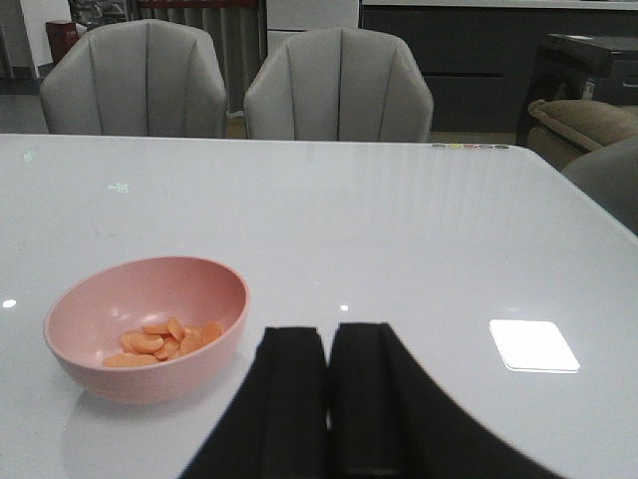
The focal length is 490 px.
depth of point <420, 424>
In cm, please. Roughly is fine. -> about 8 centimetres
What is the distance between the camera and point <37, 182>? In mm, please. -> about 703 millimetres
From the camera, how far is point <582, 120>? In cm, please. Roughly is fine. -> about 139 centimetres
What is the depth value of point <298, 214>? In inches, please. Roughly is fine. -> about 25 inches
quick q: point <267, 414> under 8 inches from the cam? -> yes
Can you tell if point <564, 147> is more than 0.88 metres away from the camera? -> yes
